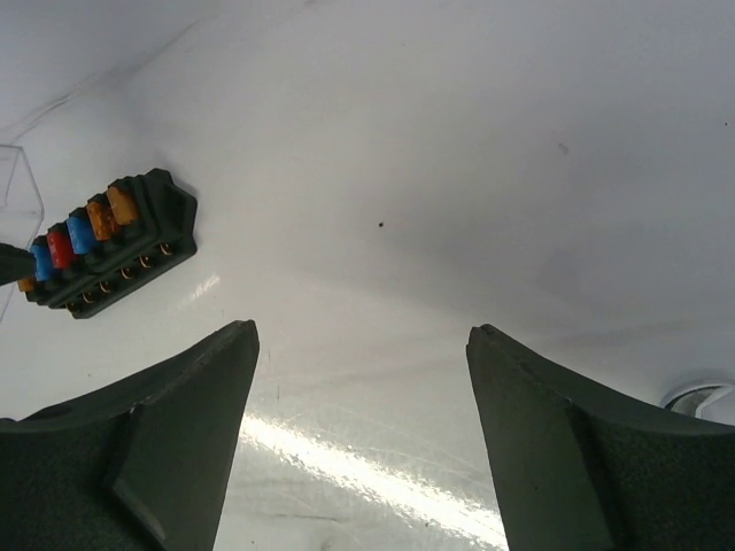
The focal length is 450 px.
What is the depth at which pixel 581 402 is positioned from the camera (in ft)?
0.267

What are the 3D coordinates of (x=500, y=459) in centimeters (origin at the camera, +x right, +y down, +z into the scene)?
(3.4, 4.7, 11.7)

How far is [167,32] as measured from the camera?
0.824 feet

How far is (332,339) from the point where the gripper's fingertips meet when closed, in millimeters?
68

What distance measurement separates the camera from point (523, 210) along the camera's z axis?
0.184 m

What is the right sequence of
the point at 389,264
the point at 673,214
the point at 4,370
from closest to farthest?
1. the point at 673,214
2. the point at 389,264
3. the point at 4,370

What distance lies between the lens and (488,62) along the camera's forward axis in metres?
0.189

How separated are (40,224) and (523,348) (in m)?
0.310

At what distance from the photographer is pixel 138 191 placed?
0.225m

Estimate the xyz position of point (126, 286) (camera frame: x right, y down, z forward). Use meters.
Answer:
(-0.134, 0.004, 0.247)

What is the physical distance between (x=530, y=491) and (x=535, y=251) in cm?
10.8

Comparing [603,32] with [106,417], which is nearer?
[106,417]

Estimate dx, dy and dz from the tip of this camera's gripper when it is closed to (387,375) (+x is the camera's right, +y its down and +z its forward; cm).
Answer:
(1.3, 2.6, 5.6)

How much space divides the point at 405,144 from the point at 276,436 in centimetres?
15.5

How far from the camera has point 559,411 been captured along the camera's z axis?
0.268ft

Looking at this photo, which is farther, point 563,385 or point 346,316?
point 346,316

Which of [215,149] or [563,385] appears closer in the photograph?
[563,385]

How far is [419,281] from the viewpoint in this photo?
20.0 centimetres

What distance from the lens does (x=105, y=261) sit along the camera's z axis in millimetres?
228

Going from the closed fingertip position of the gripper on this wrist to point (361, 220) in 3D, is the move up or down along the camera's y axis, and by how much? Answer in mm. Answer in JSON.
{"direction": "up", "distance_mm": 45}

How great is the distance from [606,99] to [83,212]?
24.5 centimetres

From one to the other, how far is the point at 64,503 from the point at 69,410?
0.021 meters

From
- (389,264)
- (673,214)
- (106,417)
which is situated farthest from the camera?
(389,264)

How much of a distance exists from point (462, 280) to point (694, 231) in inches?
3.41

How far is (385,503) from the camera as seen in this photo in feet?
0.672

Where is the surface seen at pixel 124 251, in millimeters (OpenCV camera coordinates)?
(-124, -13, 226)

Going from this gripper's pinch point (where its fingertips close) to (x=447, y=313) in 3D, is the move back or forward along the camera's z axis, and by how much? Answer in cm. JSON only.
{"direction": "forward", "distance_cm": 4.6}
